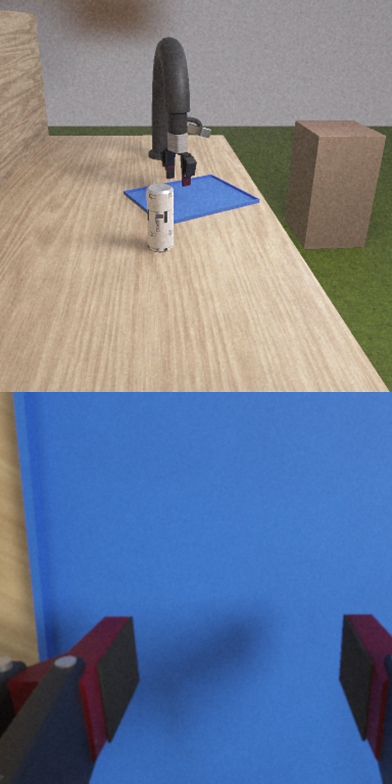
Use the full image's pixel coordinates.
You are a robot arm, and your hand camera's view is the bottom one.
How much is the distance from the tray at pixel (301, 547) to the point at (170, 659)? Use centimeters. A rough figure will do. About 7 centimeters.
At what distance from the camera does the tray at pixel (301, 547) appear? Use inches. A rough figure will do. It's roughly 6 inches from the lens.
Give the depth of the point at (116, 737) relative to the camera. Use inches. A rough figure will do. Somewhere near 8 inches.
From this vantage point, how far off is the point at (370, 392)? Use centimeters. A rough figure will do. It's about 14 centimeters away.
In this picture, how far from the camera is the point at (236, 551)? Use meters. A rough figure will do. I'd estimate 0.16 meters.
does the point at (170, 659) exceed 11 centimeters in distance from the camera yes
